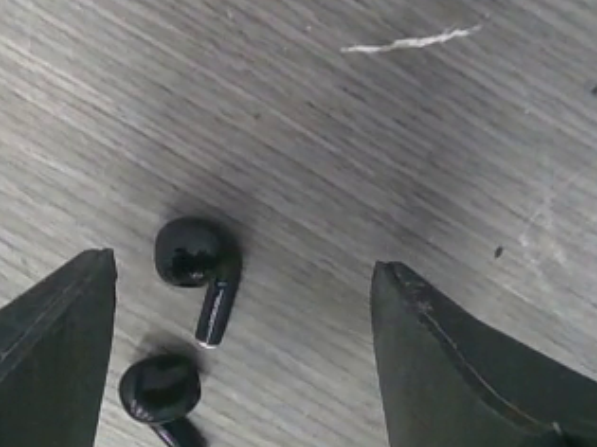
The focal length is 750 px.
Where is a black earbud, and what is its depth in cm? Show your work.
Location: (198, 252)
Edge pixels: (167, 282), (237, 282)
Span in pixels = 237 - 167 = 70 px
Real span ~ 1.5 cm
Depth = focal length * real span / span in pixels = 750 * 1.5 / 70 = 16.1 cm
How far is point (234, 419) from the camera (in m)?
0.175
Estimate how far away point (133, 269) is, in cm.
16.7
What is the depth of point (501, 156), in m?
0.147
